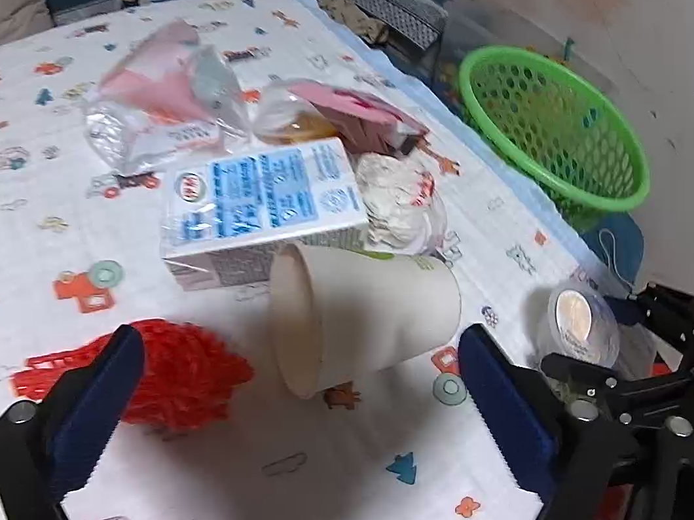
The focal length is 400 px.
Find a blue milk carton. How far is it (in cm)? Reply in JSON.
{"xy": [260, 196], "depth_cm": 21.2}
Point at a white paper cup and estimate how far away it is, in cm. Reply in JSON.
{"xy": [365, 315], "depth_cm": 16.1}
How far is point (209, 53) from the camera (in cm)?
31.4
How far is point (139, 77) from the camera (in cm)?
27.1
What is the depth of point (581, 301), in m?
0.224
